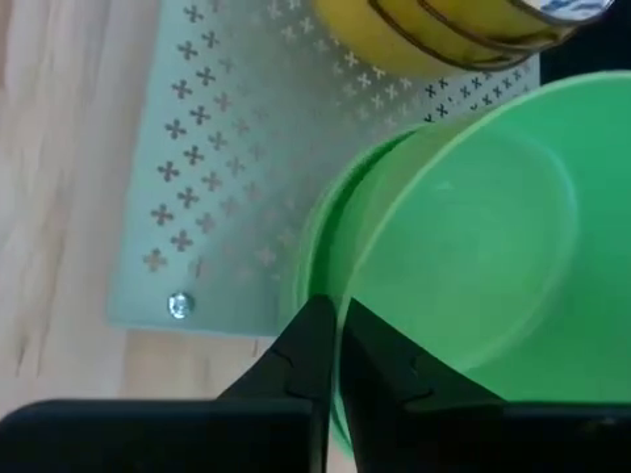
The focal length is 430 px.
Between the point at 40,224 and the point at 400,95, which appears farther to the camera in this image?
the point at 40,224

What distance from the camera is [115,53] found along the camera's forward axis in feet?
0.902

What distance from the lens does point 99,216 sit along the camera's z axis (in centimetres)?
25.8

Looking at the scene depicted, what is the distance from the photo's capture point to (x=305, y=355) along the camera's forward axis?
0.237ft

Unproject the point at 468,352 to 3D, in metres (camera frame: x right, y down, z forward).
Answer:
(0.057, 0.044, 0.162)

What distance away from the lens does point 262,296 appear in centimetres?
16.0

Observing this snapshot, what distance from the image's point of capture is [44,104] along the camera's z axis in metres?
0.251

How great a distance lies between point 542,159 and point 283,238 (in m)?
0.095

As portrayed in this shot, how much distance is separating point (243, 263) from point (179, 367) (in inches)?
5.77

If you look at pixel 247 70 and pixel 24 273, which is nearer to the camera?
pixel 247 70

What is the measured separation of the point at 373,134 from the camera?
19.6cm

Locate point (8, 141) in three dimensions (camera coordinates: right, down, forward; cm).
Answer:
(-17.9, -5.6, 24.0)

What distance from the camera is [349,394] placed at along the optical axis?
3.44 inches

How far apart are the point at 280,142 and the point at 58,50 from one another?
0.187 metres

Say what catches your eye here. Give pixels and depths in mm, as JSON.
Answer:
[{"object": "top green bowl", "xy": [527, 237], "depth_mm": 160}]

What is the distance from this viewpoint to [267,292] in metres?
0.161

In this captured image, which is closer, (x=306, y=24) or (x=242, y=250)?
(x=242, y=250)

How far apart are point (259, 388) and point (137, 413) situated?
28 mm
